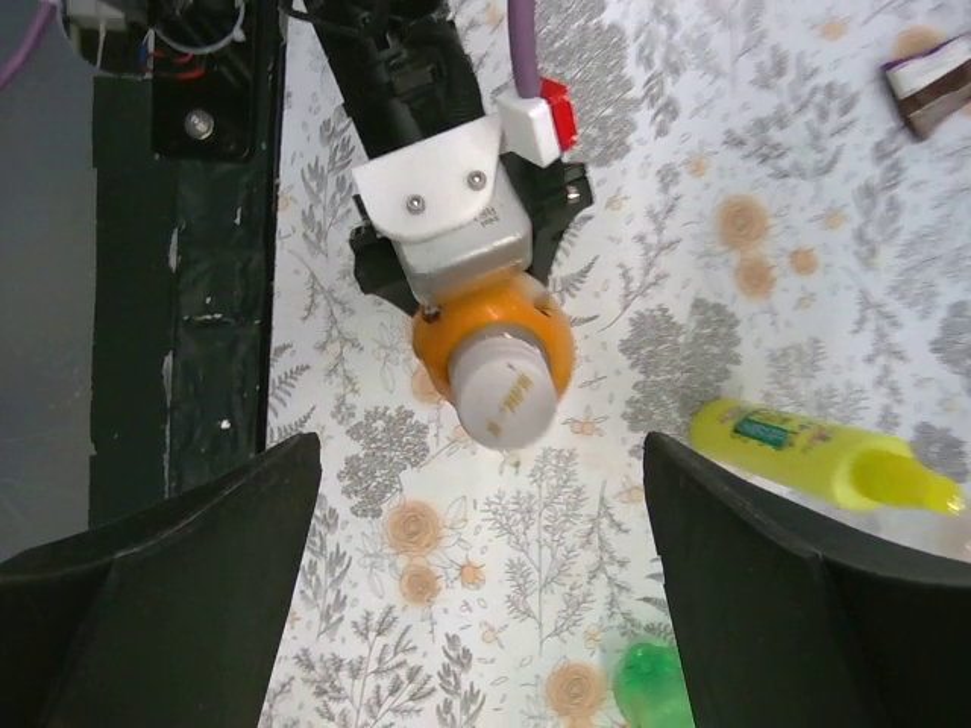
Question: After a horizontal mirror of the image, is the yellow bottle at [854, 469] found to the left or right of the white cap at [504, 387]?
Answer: Left

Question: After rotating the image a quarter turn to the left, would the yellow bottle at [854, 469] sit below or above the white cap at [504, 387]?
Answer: Above

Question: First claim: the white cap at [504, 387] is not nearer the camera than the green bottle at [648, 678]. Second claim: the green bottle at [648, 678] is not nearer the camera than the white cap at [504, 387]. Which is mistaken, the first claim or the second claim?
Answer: The first claim

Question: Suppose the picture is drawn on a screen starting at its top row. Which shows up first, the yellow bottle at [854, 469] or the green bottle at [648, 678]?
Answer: The yellow bottle

